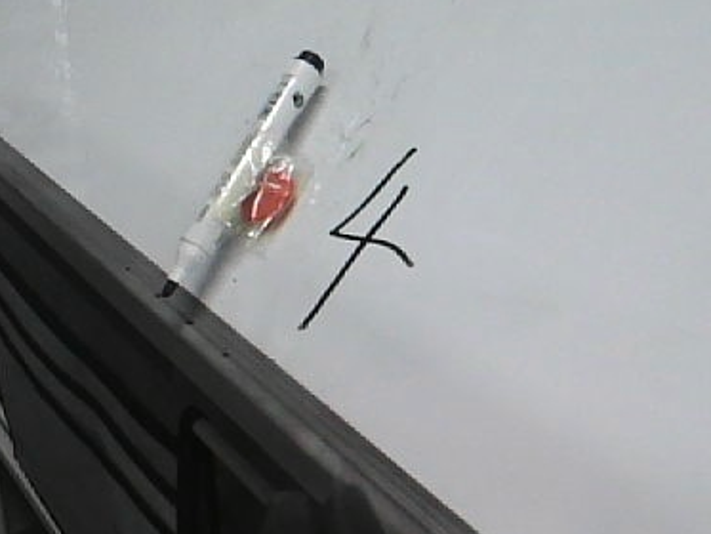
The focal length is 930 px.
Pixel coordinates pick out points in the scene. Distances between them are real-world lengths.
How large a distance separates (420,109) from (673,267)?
5.47 inches

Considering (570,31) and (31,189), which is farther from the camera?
(31,189)

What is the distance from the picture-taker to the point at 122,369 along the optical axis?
565mm

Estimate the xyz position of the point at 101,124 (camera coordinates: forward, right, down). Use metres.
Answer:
(0.536, -0.146, -0.081)

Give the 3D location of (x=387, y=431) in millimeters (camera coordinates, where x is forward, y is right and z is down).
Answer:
(328, 11, 58)

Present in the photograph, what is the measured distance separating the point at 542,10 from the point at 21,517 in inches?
45.35

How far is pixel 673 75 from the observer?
1.100 feet

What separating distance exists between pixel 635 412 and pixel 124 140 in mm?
335

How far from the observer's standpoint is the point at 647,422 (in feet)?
0.918

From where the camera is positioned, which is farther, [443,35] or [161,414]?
[161,414]

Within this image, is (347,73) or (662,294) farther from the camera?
(347,73)

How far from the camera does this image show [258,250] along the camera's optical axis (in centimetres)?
41.3

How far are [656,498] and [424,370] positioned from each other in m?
0.094

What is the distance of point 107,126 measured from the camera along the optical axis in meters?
0.534

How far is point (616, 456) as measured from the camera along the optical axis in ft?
0.918

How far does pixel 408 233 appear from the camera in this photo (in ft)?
1.208

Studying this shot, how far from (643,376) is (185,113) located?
0.295 m

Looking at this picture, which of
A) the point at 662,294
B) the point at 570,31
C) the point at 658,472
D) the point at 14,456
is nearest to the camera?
the point at 658,472

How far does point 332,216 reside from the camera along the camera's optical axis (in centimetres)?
39.7

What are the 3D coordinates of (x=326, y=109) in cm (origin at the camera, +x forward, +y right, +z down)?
(43.1, -1.3, -7.2)

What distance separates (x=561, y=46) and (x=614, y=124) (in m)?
0.049

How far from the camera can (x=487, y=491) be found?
297 millimetres

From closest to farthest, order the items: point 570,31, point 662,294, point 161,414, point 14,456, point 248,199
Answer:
1. point 662,294
2. point 570,31
3. point 248,199
4. point 161,414
5. point 14,456
